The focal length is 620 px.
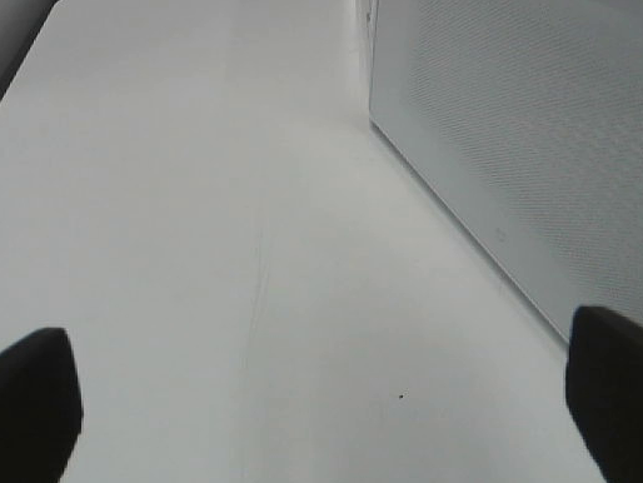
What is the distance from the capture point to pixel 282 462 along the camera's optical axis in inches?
13.92

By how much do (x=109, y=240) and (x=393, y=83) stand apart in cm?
24.4

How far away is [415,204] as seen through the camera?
476mm

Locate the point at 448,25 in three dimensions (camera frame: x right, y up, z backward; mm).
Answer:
(79, 135, -380)

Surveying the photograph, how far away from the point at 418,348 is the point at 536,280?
0.289ft

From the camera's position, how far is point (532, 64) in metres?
0.328

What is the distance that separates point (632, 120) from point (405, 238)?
197 millimetres

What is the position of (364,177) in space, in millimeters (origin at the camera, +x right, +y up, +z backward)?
(35, 52, -496)

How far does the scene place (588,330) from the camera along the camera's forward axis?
0.114m

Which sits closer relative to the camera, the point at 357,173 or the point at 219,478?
the point at 219,478

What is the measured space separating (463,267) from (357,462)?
15.7 centimetres

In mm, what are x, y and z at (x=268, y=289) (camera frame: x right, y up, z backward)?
(-37, -33, -429)

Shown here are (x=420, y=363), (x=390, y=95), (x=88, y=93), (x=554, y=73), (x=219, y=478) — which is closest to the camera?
(x=554, y=73)

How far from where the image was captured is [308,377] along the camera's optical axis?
38.6cm

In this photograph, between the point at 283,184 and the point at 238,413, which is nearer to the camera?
the point at 238,413

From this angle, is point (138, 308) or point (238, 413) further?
point (138, 308)

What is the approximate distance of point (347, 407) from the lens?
0.373 m

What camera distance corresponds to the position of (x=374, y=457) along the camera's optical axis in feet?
1.164

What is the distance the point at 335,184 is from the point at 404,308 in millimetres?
126

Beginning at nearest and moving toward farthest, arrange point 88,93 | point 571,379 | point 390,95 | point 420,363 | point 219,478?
point 571,379 → point 219,478 → point 420,363 → point 390,95 → point 88,93

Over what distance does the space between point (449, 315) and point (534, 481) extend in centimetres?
10.9

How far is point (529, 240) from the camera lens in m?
0.389

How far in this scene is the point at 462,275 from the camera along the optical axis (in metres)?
0.432
